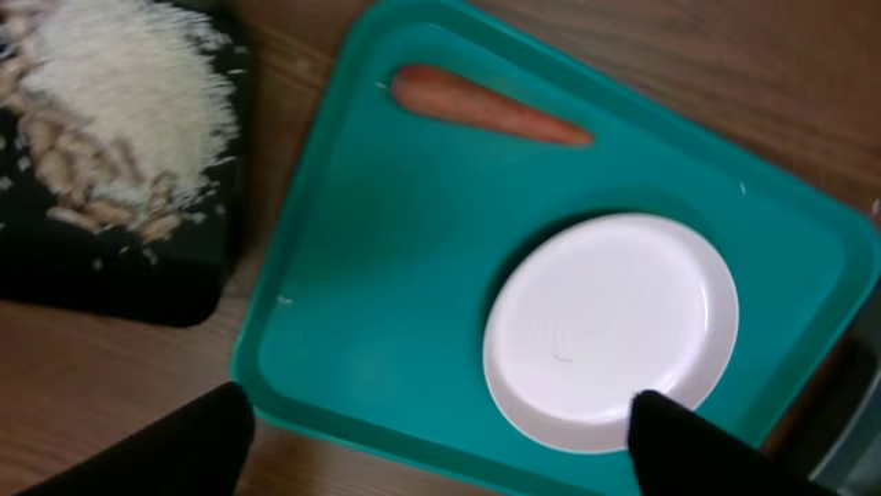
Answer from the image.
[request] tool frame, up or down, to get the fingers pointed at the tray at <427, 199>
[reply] down
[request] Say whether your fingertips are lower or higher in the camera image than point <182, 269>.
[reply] lower
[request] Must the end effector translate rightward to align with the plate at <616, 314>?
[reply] yes
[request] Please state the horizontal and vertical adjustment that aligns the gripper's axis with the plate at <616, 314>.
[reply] right 12.9 centimeters; down 11.7 centimeters
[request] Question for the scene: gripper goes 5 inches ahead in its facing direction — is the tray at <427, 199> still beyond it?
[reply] yes
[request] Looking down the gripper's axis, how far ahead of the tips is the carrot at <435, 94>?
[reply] approx. 19.9 centimeters
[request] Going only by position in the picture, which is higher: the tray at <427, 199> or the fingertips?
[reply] the tray at <427, 199>
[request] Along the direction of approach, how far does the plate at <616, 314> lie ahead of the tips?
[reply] approx. 20.5 centimeters
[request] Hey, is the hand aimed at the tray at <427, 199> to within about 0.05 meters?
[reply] yes
